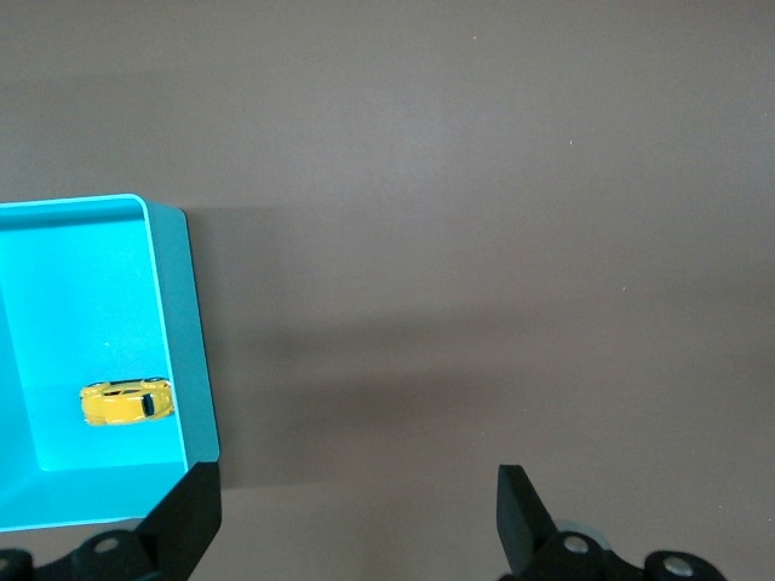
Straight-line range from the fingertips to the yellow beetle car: four hundred forty-nine millimetres.
